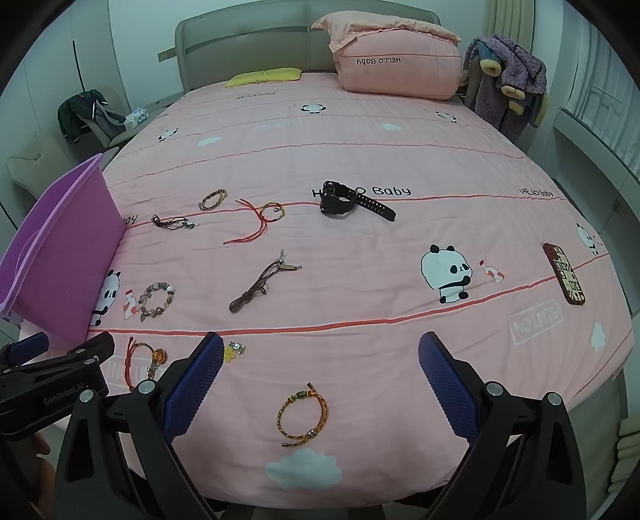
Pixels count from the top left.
I'd like the distance from the camera to the spot at x=256, y=217. [m] Just the number. 0.415
The spot at x=301, y=379 — depth? [m] Just the number. 0.252
At what distance from the camera does the spot at x=475, y=249 appear? [m] Just the number. 0.369
What distance is there between the spot at x=301, y=379 and the spot at x=256, y=217? [m] Just the number. 0.285
Can you tell me whether the spot at x=246, y=181 or the spot at x=450, y=144 is closer to the camera? spot at x=246, y=181
Is the spot at x=303, y=410 at less than 0.1 m from the camera? nope
Please report the distance between the lens and the spot at x=325, y=153. [m] Just the number. 0.550
